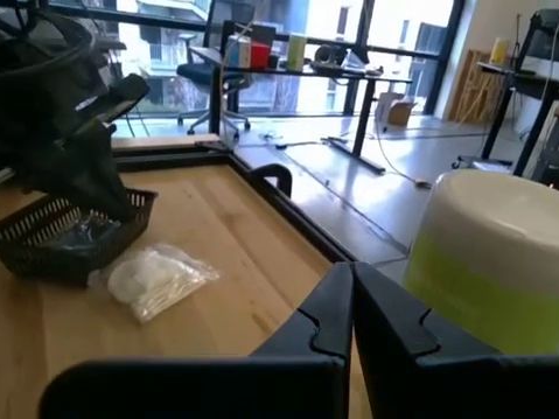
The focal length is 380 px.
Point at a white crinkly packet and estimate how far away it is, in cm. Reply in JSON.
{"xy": [155, 278], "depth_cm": 39.7}
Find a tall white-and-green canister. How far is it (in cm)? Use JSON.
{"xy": [512, 263], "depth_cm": 19.2}
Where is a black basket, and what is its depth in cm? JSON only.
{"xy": [51, 234], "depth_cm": 44.4}
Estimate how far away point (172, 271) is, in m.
0.41
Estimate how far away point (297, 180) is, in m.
2.82
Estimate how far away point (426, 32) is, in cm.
475.2
